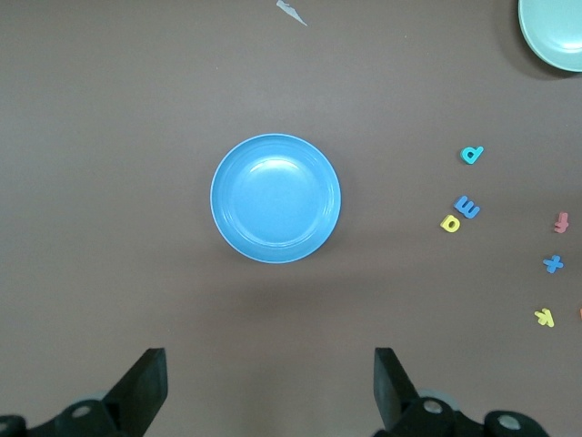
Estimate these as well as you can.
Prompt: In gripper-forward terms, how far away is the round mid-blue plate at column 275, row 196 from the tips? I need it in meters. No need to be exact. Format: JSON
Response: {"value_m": 0.40}

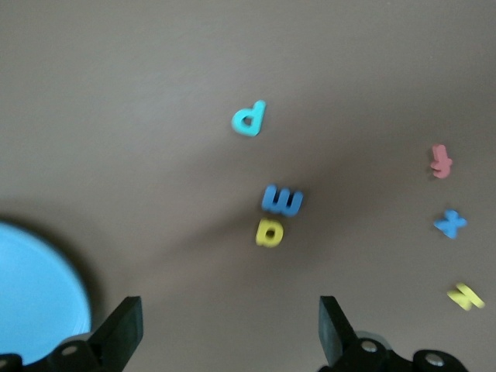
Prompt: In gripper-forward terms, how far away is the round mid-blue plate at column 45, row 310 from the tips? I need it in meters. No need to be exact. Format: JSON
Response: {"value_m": 0.13}

